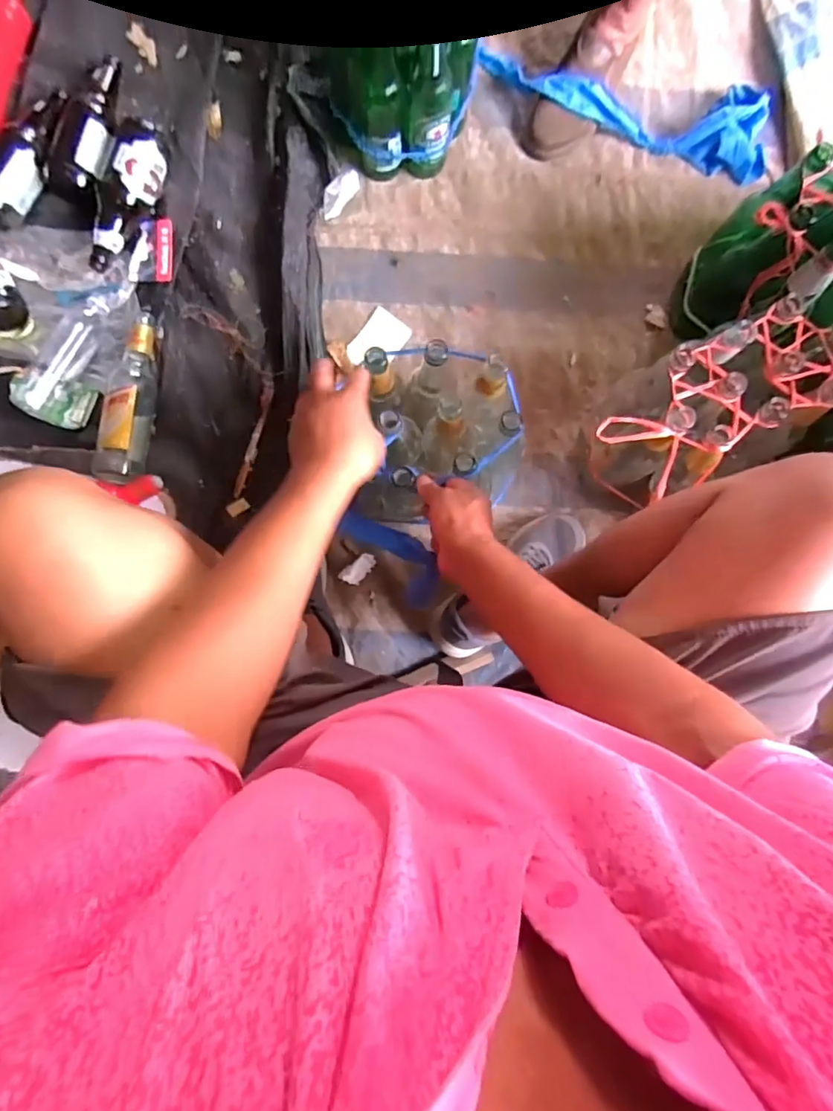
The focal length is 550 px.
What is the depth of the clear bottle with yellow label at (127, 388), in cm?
85.4
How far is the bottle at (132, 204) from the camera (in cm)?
84.7
